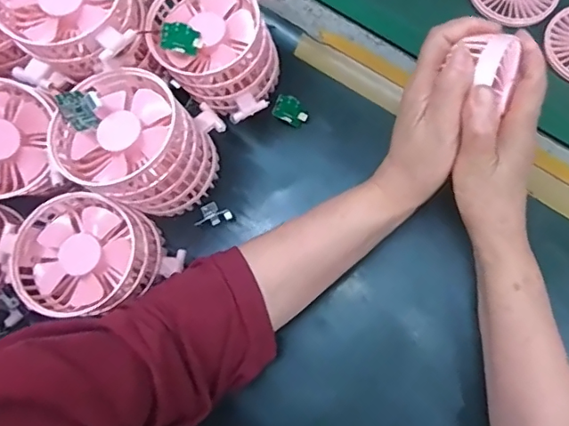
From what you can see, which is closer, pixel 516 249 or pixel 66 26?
pixel 516 249

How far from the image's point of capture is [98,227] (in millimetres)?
431

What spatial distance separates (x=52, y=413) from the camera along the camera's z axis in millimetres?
277

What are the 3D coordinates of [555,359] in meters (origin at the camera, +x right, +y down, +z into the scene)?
(0.182, 0.097, 0.338)

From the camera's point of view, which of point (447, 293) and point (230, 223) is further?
point (230, 223)

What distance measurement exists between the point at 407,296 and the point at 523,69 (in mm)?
201

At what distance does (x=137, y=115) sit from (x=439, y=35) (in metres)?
0.226

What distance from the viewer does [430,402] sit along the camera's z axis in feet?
1.318

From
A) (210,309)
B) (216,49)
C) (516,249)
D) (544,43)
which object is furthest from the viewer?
(544,43)

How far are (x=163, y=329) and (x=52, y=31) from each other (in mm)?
230

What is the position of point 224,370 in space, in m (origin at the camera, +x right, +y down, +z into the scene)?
(-0.041, 0.114, 0.402)

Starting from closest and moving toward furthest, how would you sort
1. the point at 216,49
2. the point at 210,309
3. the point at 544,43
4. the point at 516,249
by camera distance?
1. the point at 516,249
2. the point at 210,309
3. the point at 216,49
4. the point at 544,43

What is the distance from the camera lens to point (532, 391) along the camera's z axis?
13.35 inches

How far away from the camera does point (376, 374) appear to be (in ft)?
1.390

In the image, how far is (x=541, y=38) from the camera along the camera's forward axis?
0.460 metres

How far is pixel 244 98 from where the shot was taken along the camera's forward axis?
44.0 cm

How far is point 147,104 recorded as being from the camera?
0.386 m

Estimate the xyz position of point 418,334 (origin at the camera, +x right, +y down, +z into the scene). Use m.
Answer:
(0.109, 0.095, 0.414)

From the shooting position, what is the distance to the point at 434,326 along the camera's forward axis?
1.344 feet

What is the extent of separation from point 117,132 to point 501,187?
27.1 cm

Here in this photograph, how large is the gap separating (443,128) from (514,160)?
55mm

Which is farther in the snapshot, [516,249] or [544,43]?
[544,43]
